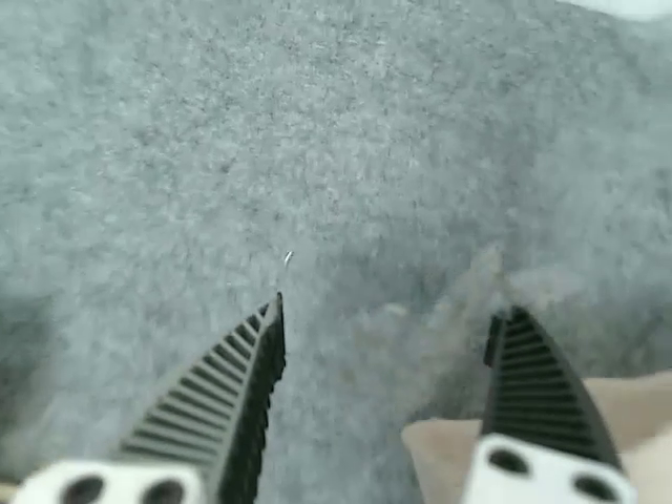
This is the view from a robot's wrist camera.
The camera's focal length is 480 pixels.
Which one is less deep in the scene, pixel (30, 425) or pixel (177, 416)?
pixel (177, 416)
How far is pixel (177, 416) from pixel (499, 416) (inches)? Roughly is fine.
2
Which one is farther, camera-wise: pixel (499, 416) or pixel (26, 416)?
pixel (26, 416)
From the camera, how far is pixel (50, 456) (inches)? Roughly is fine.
6
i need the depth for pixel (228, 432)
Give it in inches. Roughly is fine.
3
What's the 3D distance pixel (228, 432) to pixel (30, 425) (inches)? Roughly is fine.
4
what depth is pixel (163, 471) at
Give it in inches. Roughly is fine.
3
